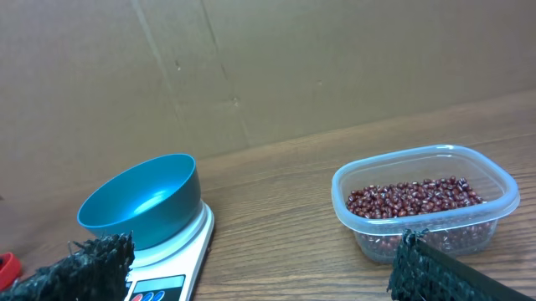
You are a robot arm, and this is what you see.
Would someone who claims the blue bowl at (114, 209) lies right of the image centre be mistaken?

Yes

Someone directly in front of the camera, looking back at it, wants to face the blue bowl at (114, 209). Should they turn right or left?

Right

